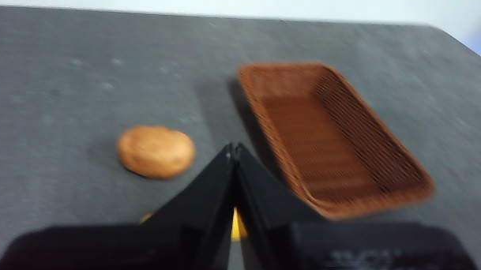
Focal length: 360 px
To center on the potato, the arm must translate left.
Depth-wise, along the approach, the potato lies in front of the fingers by 9.9 inches.
